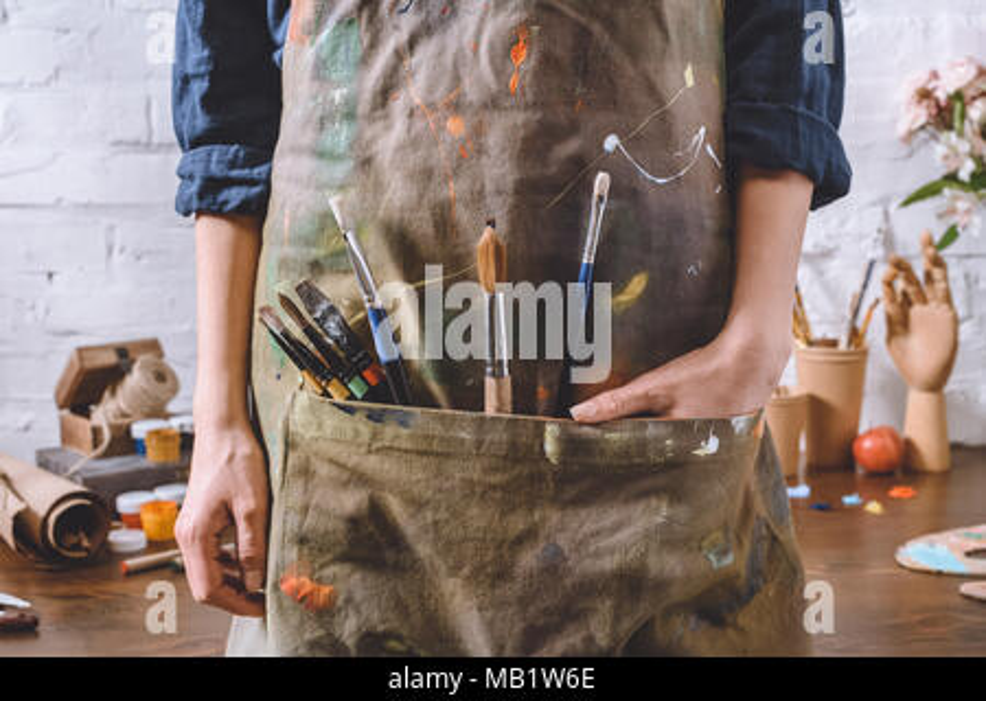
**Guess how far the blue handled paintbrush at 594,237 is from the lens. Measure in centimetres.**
Depth: 105.7 cm.

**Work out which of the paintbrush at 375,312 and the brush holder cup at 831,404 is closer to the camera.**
Going with the paintbrush.

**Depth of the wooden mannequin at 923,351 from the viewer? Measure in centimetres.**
190.2 cm from the camera.

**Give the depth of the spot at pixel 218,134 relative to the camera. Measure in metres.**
The depth is 1.159 m.

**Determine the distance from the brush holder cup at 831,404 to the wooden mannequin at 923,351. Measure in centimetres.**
Approximately 13.9 cm.

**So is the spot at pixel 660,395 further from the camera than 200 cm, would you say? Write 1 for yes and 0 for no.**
0

